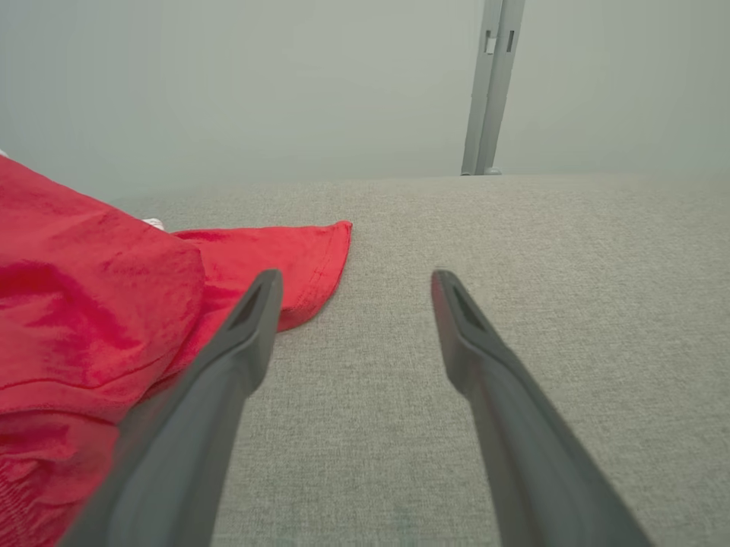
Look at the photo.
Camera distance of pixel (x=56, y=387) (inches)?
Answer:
4.8
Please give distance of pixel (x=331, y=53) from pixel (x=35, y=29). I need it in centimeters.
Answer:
46.6
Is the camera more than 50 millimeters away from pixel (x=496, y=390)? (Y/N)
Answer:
Y
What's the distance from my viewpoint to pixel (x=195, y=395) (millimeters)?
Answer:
70
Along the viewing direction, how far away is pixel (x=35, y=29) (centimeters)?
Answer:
51.0
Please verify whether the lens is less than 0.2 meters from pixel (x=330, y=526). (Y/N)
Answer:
Y
